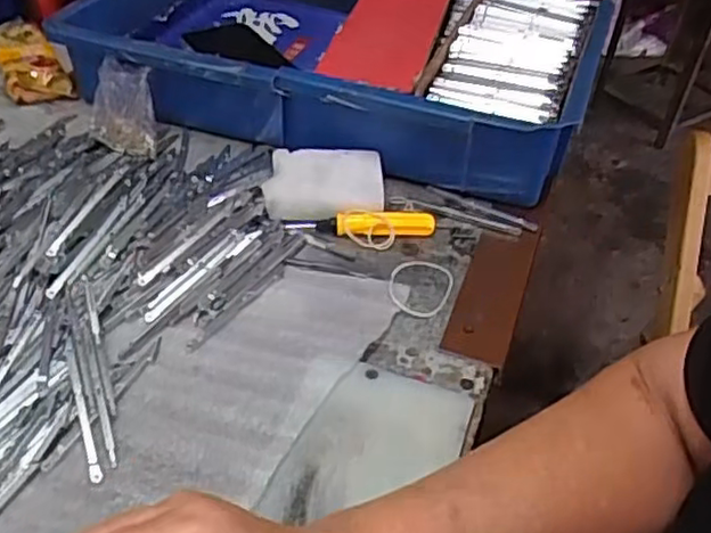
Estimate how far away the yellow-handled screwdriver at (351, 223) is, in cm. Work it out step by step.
Edges: (285, 225), (436, 225)
True size across the line of sight ≈ 10.7 cm
Apparent size = 436 - 285 = 151 px
Focal length ≈ 750 px
Depth = focal length · true size / apparent size = 750 · 10.7 / 151 = 53.1 cm
